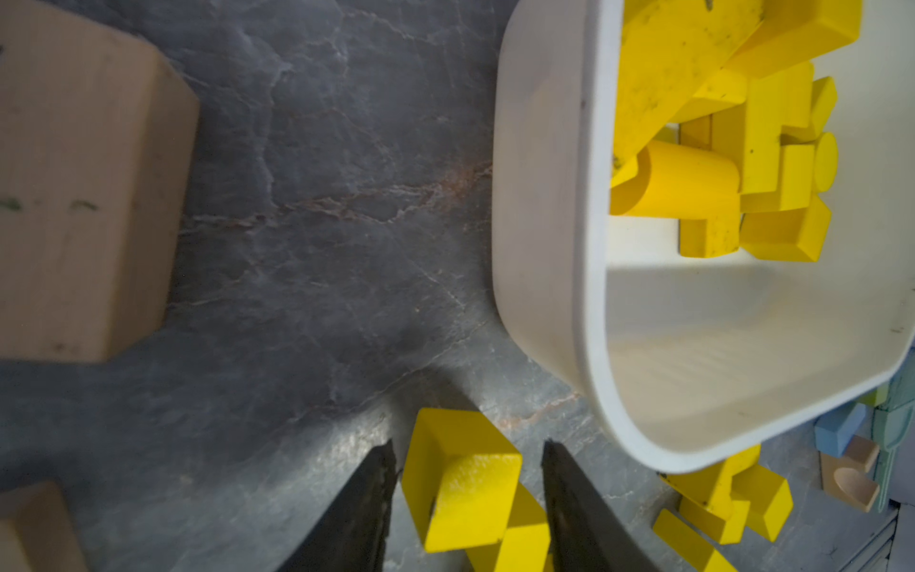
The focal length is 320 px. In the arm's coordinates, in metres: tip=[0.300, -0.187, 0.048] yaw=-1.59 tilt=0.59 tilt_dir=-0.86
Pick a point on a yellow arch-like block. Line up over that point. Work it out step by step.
Yellow arch-like block: pixel (465, 489)
Spot straight below the gripper: (451, 450)
Offset right in the image ~ 0.004 m
Offset up in the image ~ -0.012 m
Image right, in the arm's axes = (cos(yaw), sin(yaw)) = (cos(-1.59), sin(-1.59)) = (-0.019, -1.000)
Image up, in the arm's axes = (-sin(yaw), cos(yaw)) = (1.000, -0.019)
Move = offset right * image right + offset up * image up = 0.004 * (-0.019, -1.000) + (-0.012) * (1.000, -0.019) = (-0.012, -0.004) m
New position = tip + move = (0.300, -0.187) + (-0.012, -0.004) = (0.288, -0.191) m
Distance to move = sqrt((-0.012)**2 + (-0.004)**2) = 0.013 m
Lined up before moving (within 0.02 m)? 0.013 < 0.02, so yes
